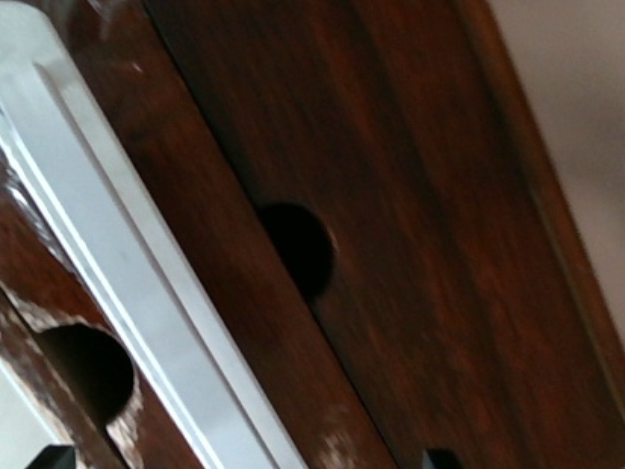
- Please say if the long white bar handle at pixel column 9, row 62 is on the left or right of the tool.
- left
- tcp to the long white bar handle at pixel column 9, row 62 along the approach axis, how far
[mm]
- ~17 mm
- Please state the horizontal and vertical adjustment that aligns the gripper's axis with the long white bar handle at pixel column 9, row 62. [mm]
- left 66 mm, then up 100 mm
